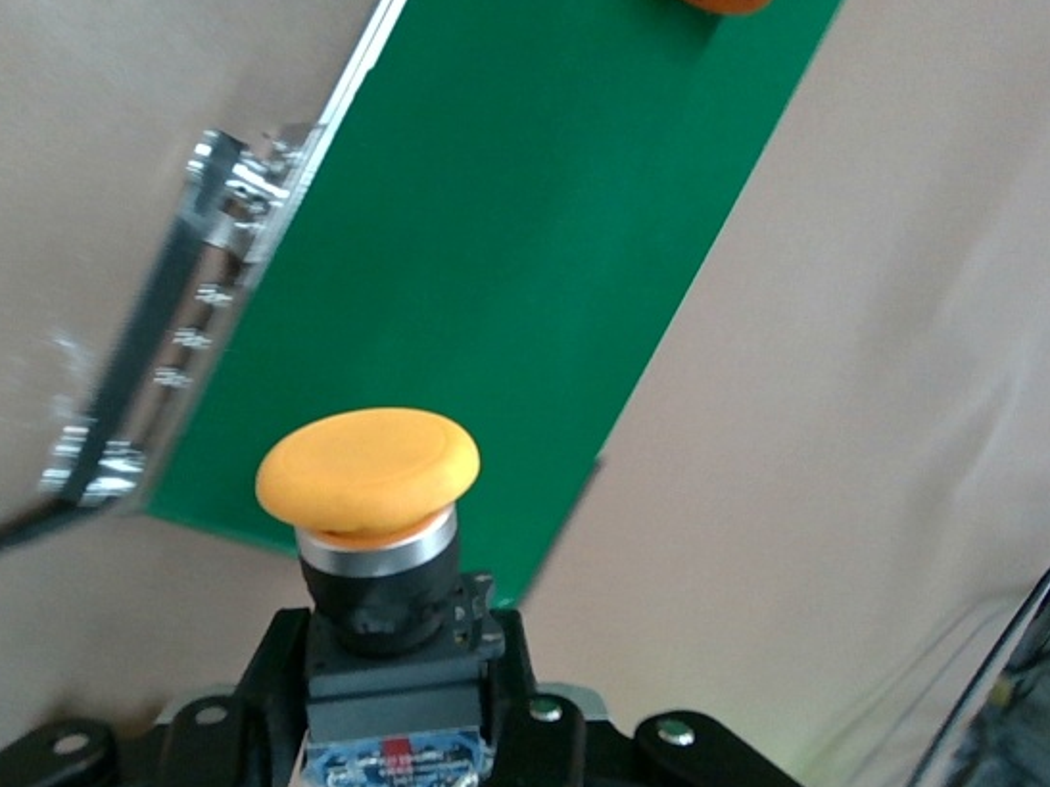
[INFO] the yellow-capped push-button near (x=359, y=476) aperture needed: 3.8 cm
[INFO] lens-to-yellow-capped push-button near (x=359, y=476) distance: 12.4 cm
